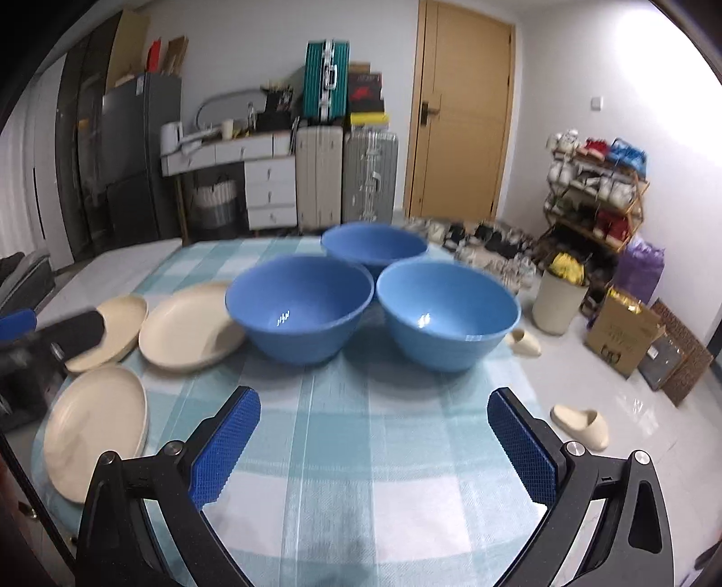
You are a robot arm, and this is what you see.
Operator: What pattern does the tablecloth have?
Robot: It has a checked pattern of large squares.
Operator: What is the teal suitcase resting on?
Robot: It is resting on top of another upright suitcase.
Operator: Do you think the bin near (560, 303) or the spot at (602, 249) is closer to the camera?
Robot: bin near (560, 303)
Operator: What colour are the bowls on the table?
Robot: Blue
